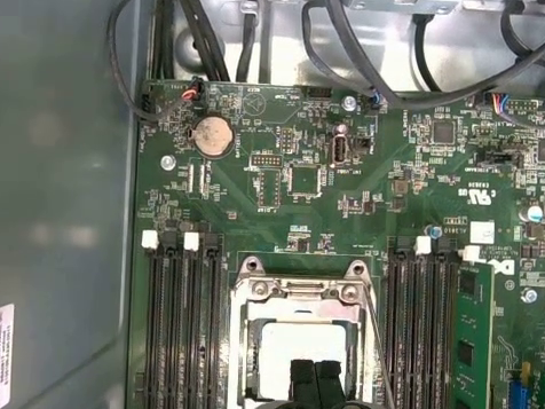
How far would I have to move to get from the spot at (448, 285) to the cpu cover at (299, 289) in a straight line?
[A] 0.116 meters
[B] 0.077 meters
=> B
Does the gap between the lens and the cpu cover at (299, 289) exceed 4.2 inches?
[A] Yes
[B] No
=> A
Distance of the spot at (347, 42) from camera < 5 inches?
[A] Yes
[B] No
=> B
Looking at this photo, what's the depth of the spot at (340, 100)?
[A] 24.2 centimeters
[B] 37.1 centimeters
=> A
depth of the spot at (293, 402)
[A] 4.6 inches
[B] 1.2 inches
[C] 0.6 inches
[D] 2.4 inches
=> A
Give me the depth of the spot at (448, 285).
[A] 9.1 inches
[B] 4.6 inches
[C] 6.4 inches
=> A
